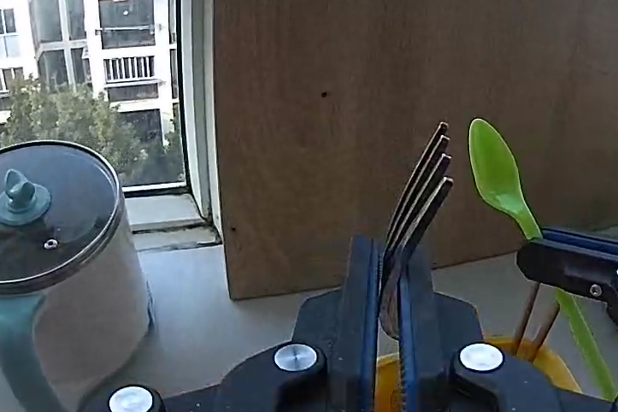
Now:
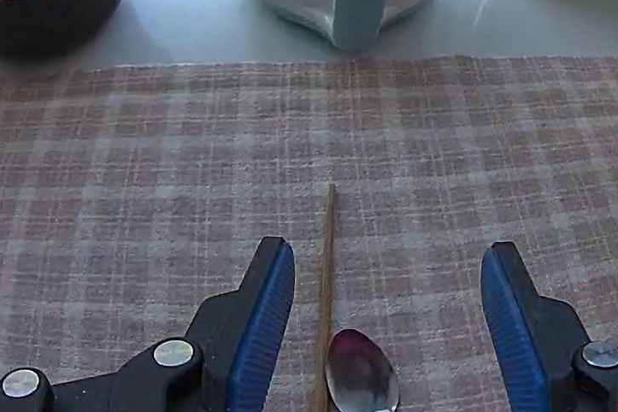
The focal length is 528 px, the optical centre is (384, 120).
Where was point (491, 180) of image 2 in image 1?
out of view
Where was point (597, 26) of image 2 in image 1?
hidden
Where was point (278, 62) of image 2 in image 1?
out of view
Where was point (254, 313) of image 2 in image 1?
on the gripper
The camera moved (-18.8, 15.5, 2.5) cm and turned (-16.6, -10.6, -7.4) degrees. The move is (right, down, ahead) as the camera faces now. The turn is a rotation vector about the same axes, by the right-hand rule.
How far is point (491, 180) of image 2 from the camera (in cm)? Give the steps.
Match in image 1: out of view, so can't triangulate
Depth by eye: about 33.5 cm
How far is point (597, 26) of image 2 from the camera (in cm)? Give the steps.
Match in image 1: hidden, so can't triangulate
Depth by eye: about 47.4 cm
